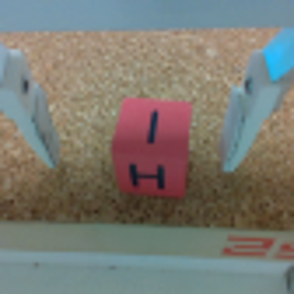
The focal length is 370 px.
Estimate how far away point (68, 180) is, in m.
0.189
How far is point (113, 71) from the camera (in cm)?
23.7
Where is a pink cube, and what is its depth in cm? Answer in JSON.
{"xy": [152, 141], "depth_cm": 15.7}
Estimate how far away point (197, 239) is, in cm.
18.3
